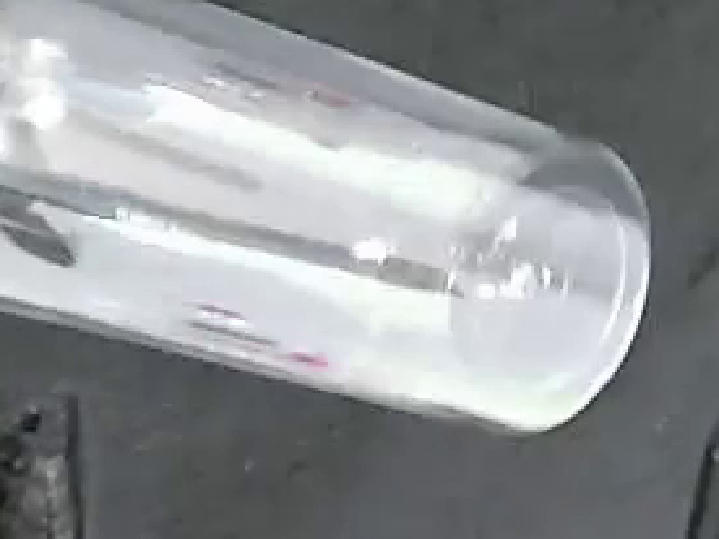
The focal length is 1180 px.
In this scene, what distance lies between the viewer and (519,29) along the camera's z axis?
17.5 cm

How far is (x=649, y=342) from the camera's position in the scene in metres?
0.219

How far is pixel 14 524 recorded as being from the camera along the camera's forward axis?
4.18 inches

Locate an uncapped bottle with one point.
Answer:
(201,199)

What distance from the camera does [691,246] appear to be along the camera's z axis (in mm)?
210

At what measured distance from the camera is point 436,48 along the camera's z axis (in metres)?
0.172

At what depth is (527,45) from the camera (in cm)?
17.7
